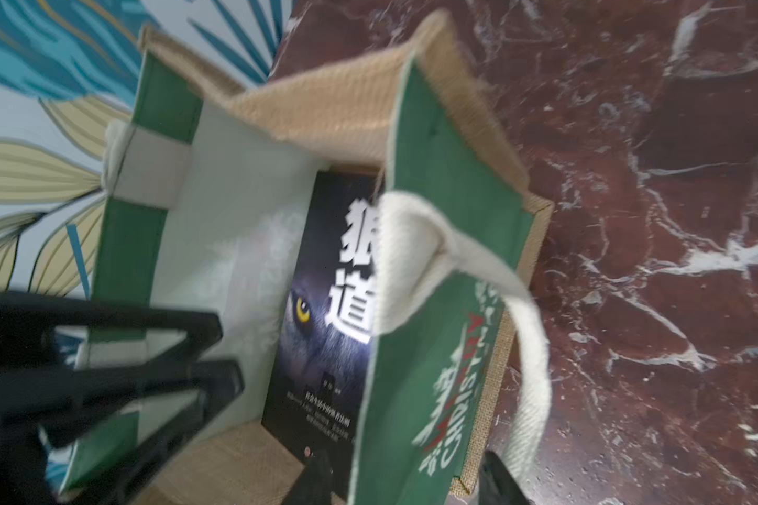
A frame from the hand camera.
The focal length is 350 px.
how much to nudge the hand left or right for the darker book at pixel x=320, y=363 Left by 2.5 in.
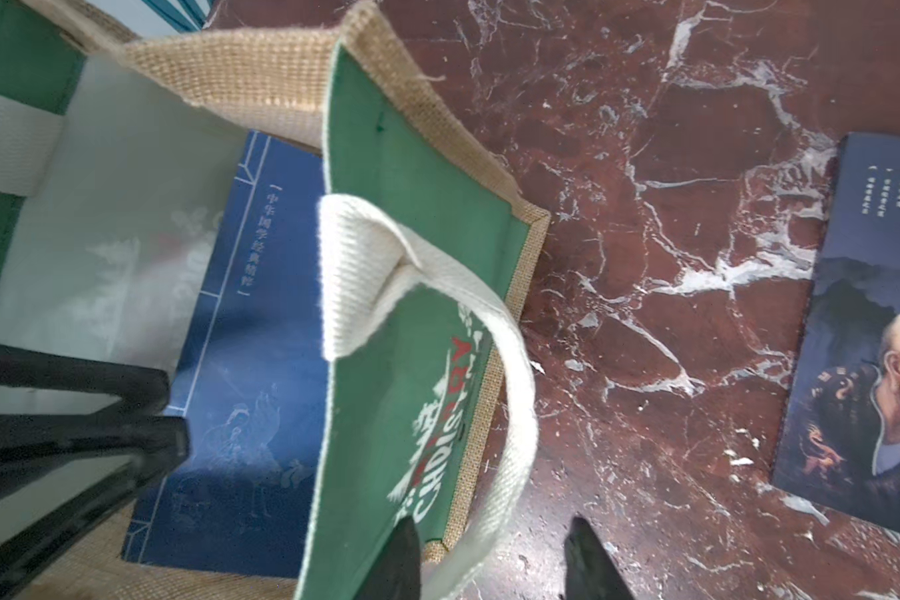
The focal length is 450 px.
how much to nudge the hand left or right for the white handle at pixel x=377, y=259 Left by 1.2 in.
